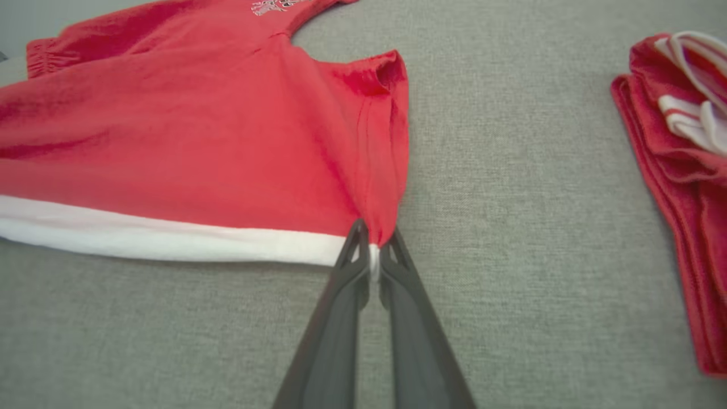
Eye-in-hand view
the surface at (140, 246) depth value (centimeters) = 15.1
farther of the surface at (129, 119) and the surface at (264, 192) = surface at (129, 119)
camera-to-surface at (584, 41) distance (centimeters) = 18.6
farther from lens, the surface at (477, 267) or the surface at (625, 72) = surface at (625, 72)
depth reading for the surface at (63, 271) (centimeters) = 15.9
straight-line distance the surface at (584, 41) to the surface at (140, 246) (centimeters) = 30.8
